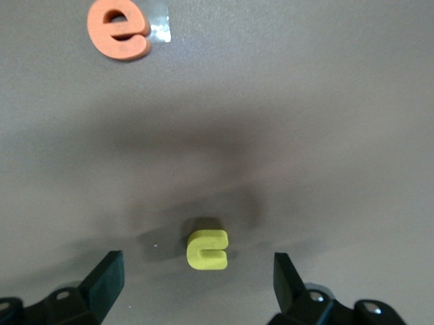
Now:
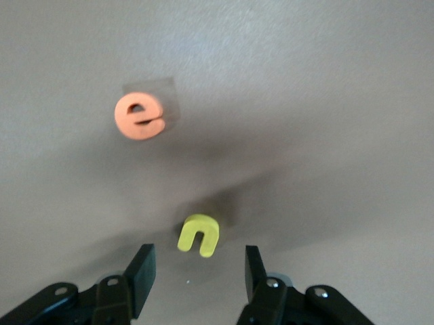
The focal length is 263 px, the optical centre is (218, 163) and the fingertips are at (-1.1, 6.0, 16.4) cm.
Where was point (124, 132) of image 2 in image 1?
[99, 46]
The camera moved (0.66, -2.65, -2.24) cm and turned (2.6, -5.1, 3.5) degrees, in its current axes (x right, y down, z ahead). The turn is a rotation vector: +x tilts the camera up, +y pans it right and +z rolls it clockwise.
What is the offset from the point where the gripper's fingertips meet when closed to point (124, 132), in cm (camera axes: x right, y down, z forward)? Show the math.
Match in image 1: (99, 46)
Lens distortion: small
With the camera's turn undone = (99, 46) rotated by (-2.6, 5.1, -3.5) degrees = (122, 70)
Parallax in y = 70 - 132 = -62 px
Pixels from centre = 70 - 163 = -93 px
Depth = (focal length · move down - pixels from centre · move ahead) / parallax = (263 · (-2.65) - (-93) · (-2.24)) / (-62) = (-696.95 - 208.32) / (-62) = -905.27 / (-62) = 14.6 cm
Right of the camera = (x - centre x) · depth / focal length = (124 - 218) · 14.6 / 263 = -5.2 cm
Down from the camera = (y - centre y) · depth / focal length = (132 - 163) · 14.6 / 263 = -1.7 cm
From the fingertips = (right, down, depth) - fingertips = (-5.2, -1.7, 14.6) - (-1.1, 6.0, 16.4) = (-4.1, -7.7, -1.8) cm
Is that point where the fingertips would close? no
